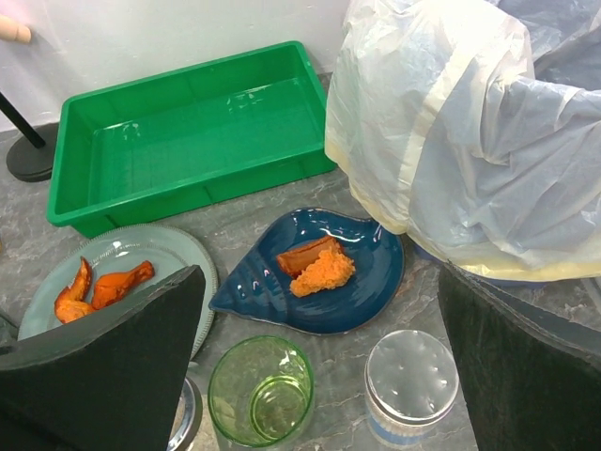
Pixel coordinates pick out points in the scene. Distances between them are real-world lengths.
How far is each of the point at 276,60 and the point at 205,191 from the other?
0.27 metres

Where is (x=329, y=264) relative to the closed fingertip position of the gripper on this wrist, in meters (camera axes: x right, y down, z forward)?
(0.024, 0.023, 0.276)

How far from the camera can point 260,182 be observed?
20.91 inches

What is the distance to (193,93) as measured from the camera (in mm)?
659

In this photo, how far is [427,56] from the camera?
0.22 meters

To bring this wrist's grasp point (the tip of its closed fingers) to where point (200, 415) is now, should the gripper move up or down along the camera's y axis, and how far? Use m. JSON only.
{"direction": "down", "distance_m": 0.126}

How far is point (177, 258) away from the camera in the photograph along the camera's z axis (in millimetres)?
490

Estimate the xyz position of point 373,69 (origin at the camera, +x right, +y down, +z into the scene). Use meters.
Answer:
(0.045, -0.095, 0.245)

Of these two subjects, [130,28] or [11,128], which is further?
[11,128]

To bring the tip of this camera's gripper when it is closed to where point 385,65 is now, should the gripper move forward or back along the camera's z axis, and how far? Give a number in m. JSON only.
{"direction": "forward", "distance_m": 0.087}

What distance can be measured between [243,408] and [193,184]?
25.8cm

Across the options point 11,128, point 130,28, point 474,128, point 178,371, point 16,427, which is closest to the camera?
point 16,427

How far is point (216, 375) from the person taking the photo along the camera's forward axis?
327mm

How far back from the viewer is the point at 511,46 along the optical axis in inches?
7.96

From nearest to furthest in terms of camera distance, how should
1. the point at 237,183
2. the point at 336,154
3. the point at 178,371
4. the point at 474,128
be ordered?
1. the point at 178,371
2. the point at 474,128
3. the point at 336,154
4. the point at 237,183

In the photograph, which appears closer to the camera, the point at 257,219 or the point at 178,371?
the point at 178,371

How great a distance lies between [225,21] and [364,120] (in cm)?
43.3

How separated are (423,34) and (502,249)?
0.18 meters

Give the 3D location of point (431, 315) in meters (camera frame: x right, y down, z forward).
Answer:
(0.138, 0.094, 0.419)

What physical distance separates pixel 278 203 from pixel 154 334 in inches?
16.89

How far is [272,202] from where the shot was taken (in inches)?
21.13

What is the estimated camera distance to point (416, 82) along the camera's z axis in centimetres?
22.5

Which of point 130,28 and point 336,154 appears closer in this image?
point 336,154

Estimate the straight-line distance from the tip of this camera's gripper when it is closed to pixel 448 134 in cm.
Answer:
14.3

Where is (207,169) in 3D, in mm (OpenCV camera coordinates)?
(-132, -80, 587)

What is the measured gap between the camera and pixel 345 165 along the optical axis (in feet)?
1.40

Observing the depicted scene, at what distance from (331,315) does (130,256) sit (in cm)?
25.8
